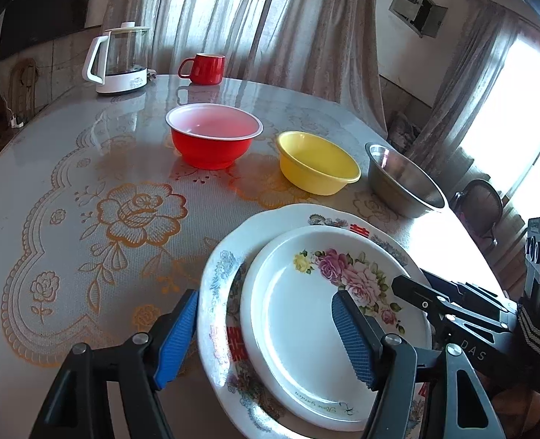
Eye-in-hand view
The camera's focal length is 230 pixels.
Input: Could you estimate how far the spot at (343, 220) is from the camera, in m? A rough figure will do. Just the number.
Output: 0.19
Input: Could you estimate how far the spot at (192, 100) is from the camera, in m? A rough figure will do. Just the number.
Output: 0.41
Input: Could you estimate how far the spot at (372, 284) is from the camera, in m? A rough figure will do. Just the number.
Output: 0.17
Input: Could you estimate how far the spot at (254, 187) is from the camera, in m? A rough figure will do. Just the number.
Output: 0.25
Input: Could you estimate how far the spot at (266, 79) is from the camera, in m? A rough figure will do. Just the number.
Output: 1.52
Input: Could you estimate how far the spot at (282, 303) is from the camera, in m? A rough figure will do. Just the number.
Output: 0.14
